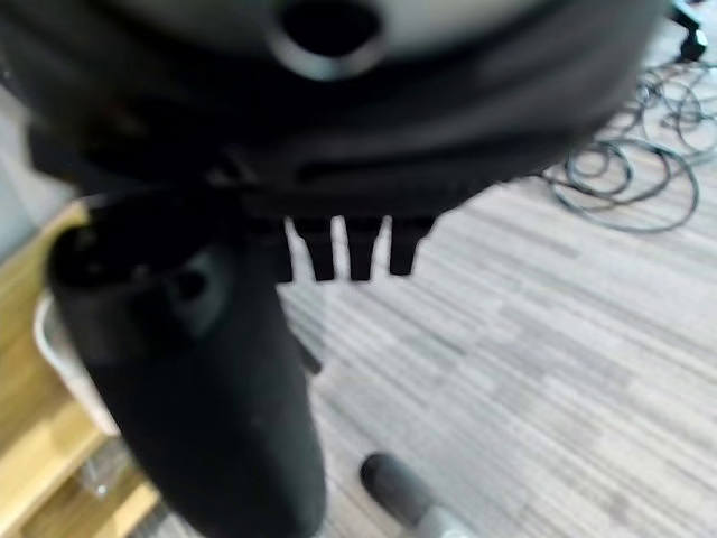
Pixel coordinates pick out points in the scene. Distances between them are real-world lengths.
I'd like to know the distance between the spot at pixel column 408, row 355 and the spot at pixel column 582, row 439.
27.0 cm
I'm wondering how far the spot at pixel column 509, row 463 is from the spot at pixel column 50, row 510.
66.8 cm
distance from camera to the spot at pixel column 503, row 298?
60.6 cm
